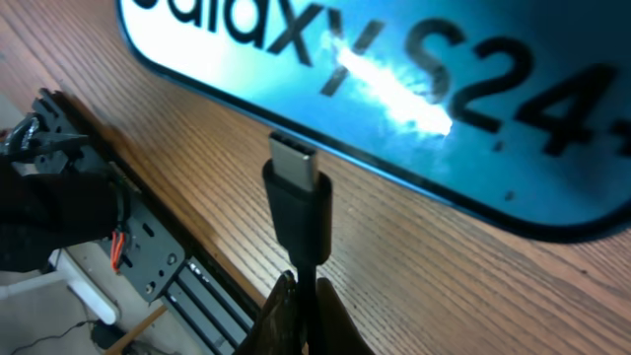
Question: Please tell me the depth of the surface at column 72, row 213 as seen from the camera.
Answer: roughly 24.1 centimeters

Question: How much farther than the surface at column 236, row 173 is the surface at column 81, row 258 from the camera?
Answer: roughly 127.0 centimeters

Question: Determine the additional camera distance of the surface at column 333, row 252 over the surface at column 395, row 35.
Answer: roughly 22.9 centimeters

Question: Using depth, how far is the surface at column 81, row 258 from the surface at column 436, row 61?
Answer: roughly 195.7 centimeters

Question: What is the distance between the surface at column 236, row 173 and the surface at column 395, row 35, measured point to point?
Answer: roughly 26.7 centimeters

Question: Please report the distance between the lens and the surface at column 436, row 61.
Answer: roughly 3.4 centimeters

